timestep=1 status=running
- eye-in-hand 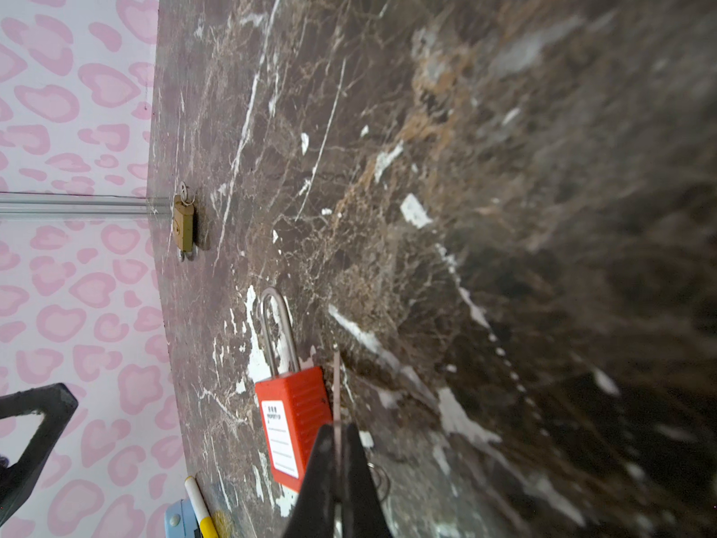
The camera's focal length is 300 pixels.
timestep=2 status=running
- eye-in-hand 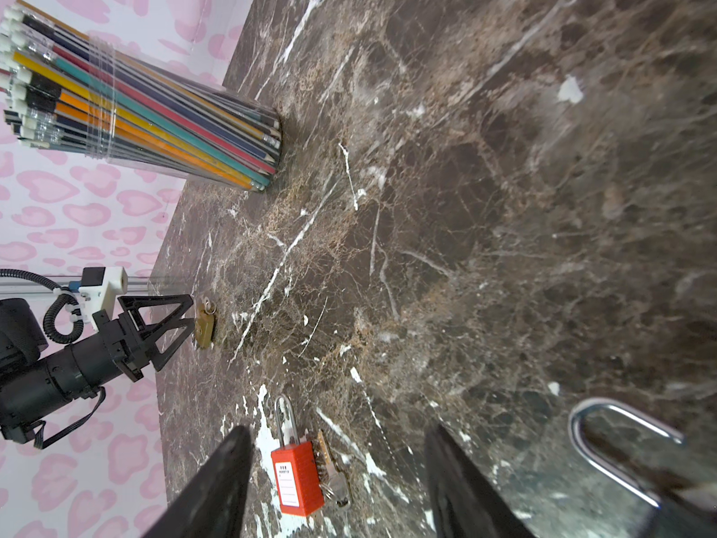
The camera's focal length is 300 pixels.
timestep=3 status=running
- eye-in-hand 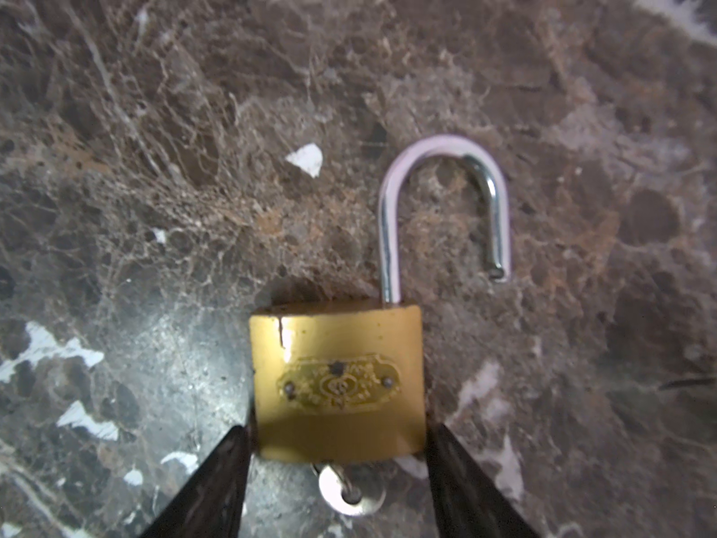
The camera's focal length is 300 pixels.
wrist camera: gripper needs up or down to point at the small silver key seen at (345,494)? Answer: Shift down, then it points at the small silver key seen at (345,494).
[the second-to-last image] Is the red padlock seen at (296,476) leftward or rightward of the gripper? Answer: I'm going with left.
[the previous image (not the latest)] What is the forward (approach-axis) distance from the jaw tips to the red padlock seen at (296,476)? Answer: That'd be 3.3 inches.
